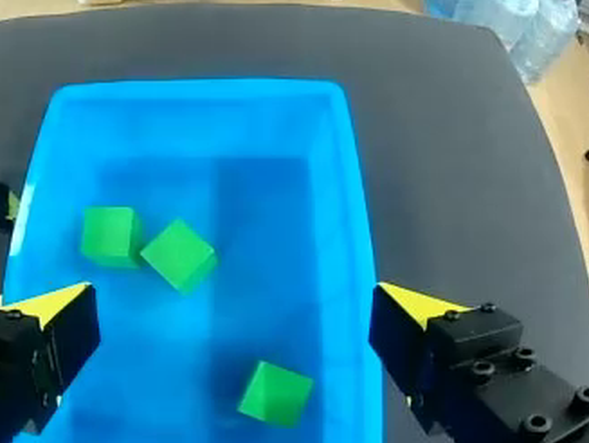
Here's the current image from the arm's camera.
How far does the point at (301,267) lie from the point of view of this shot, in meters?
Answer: 0.234 m.
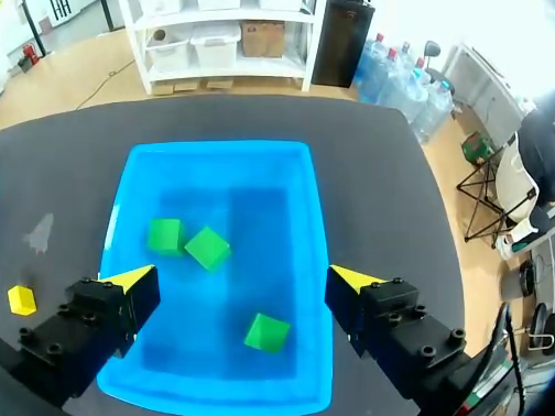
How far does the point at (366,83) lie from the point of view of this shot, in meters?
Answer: 1.361 m.
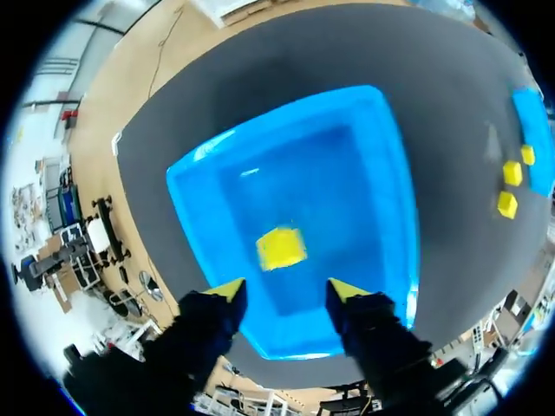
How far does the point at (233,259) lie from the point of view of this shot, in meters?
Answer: 0.178 m.
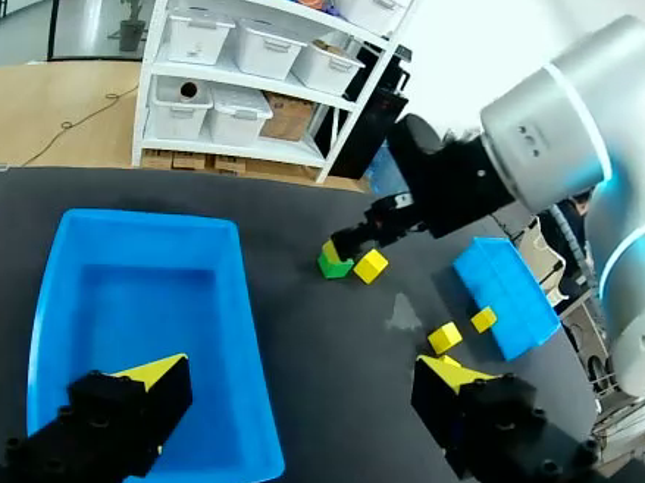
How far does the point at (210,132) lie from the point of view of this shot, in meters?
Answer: 1.476 m.
